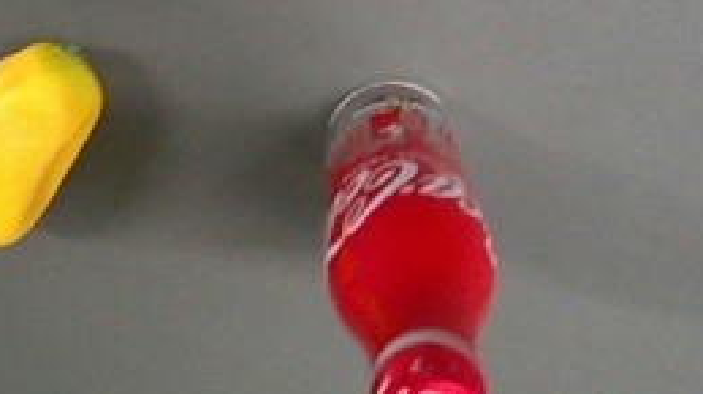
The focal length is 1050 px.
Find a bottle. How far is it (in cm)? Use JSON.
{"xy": [411, 267], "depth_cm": 28.5}
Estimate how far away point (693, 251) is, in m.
0.427
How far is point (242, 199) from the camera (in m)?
0.422
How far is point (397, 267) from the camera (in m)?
0.286
